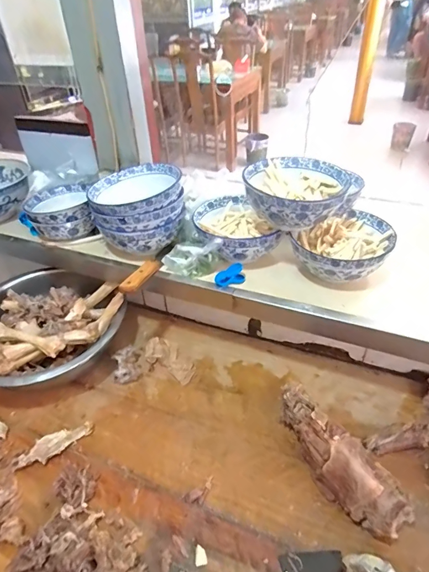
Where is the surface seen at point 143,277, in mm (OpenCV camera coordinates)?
(-140, -16, 747)

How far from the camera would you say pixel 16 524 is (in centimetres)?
59.7

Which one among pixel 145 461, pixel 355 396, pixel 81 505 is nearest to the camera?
pixel 81 505

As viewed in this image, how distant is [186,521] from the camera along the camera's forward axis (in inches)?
23.99

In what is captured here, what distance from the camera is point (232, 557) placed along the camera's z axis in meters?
0.566

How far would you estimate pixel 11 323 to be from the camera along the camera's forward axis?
82.6cm

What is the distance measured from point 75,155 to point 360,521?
3.125 feet

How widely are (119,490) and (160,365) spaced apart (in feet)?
0.866

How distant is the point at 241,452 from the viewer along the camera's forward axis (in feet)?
2.274

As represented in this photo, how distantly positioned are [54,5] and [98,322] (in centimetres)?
65.2

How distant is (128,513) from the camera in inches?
24.33

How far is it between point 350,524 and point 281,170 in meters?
0.636

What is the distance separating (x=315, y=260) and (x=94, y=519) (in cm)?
56.1

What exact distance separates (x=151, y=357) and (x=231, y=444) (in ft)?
0.871

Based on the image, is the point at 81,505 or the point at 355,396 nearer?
the point at 81,505

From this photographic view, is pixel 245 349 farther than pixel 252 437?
Yes

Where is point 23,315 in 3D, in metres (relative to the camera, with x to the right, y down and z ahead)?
(-0.413, 0.064, 0.821)

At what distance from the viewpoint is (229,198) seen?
0.856 meters

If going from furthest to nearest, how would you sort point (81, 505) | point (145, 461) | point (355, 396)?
point (355, 396) > point (145, 461) > point (81, 505)

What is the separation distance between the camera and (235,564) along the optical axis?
1.832 feet

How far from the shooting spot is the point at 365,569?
1.750 ft

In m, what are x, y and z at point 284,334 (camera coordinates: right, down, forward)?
(0.166, 0.115, 0.903)

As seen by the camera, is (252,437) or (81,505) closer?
(81,505)
